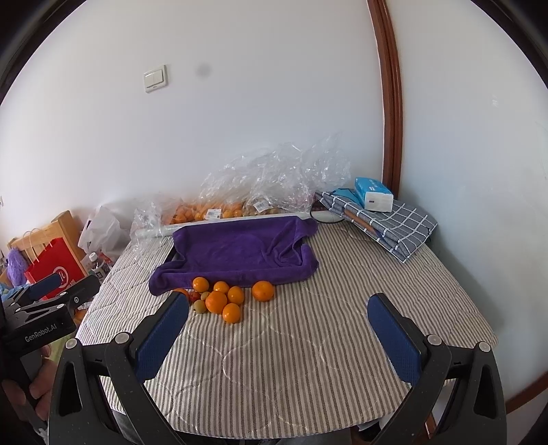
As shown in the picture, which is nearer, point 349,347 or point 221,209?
point 349,347

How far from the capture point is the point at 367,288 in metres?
0.381

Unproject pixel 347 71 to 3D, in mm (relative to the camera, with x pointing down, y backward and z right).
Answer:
(-546, -528, 233)

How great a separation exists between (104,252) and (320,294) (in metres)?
0.777

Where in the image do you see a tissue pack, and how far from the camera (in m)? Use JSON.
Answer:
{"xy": [373, 192], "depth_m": 0.533}

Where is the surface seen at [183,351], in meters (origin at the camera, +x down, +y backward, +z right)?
(0.200, -0.292, -0.160)

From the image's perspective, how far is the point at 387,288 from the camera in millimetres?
369

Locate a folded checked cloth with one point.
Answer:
(387, 221)

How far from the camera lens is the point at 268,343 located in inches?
11.97

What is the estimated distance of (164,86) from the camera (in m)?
0.504

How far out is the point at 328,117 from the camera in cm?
61.3

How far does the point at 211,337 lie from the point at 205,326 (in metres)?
0.027

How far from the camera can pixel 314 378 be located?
247 millimetres

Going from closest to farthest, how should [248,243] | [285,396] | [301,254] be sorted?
1. [285,396]
2. [301,254]
3. [248,243]

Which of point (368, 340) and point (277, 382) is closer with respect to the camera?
point (277, 382)

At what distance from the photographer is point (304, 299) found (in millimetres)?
379

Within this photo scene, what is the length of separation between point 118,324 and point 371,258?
1.927 feet

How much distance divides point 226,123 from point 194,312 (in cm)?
56.0

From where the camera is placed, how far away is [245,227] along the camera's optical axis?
1.885 ft

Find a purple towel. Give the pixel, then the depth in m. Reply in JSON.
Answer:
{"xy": [240, 254], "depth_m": 0.501}
